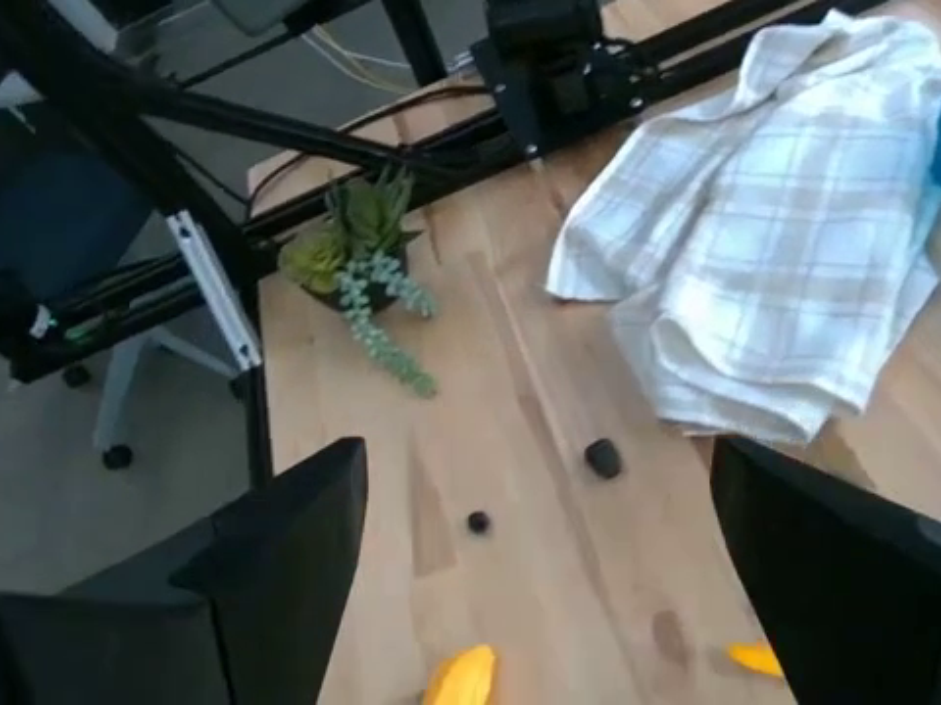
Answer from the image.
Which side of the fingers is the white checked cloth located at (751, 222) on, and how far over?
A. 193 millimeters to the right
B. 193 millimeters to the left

A

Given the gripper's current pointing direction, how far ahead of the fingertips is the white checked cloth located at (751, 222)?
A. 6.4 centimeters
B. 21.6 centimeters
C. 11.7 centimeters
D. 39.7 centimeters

D

